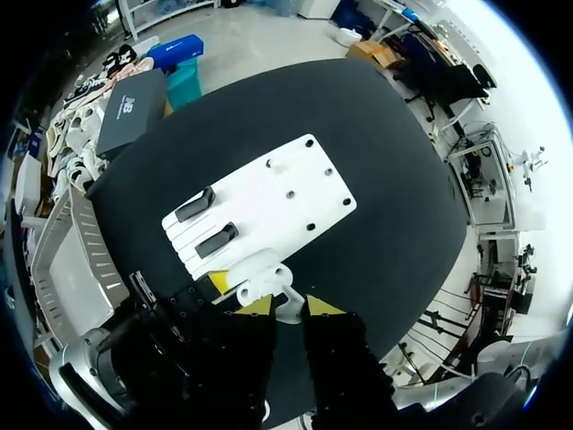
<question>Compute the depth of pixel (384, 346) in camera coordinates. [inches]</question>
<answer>About 13.4 in.</answer>
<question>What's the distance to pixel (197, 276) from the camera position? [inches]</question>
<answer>About 10.2 in from the camera.</answer>
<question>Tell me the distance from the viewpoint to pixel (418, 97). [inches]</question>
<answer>Estimated at 54.3 in.</answer>
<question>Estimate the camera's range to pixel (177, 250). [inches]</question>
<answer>Roughly 10.0 in.</answer>
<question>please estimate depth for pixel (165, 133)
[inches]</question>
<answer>Looks like 10.3 in.</answer>
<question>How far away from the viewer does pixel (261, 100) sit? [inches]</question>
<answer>That's 12.0 in.</answer>
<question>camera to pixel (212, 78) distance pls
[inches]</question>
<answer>Somewhere near 40.1 in.</answer>
